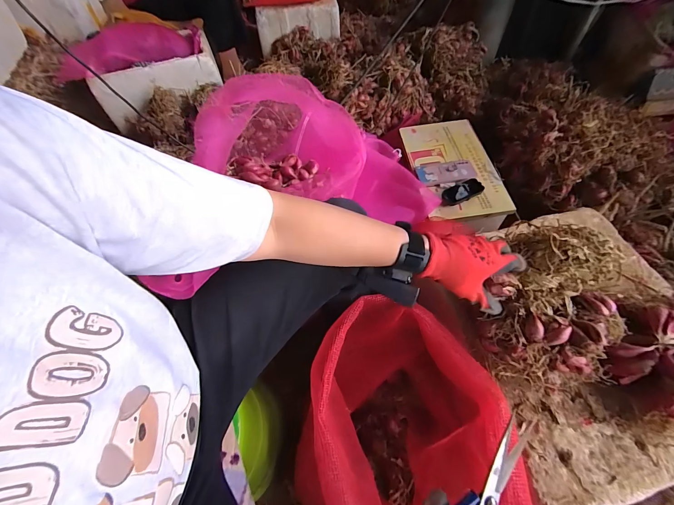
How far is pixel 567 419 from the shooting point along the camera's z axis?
45.9cm

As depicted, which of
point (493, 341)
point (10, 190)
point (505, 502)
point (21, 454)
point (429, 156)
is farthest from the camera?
point (429, 156)

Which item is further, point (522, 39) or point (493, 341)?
point (522, 39)

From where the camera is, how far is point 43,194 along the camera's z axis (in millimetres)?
171

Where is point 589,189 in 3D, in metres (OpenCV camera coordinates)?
(0.715, -0.178, 0.856)

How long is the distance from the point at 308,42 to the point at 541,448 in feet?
5.447

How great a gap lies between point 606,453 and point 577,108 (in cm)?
94.7

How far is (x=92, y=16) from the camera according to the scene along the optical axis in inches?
70.18

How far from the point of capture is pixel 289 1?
137.4 cm

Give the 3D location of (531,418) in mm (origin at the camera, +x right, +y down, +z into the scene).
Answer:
(297, 253, 461)

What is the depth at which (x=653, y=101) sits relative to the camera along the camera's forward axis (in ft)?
3.903

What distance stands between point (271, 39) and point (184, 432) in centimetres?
170.6

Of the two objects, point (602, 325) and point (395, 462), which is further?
point (395, 462)

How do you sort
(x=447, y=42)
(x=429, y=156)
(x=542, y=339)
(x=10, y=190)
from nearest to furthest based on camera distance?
(x=10, y=190) → (x=542, y=339) → (x=429, y=156) → (x=447, y=42)

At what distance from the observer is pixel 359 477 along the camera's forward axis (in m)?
0.450

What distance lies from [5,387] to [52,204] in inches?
4.05

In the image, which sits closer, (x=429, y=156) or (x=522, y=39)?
(x=429, y=156)

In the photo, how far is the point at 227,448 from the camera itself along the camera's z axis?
0.475 m

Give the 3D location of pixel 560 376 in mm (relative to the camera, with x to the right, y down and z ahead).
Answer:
(341, 189, 461)

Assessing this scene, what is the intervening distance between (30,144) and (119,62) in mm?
1445

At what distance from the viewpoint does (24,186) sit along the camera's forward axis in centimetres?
16.4

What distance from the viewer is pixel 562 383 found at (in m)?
0.464

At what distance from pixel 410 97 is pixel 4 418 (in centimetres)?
122.0
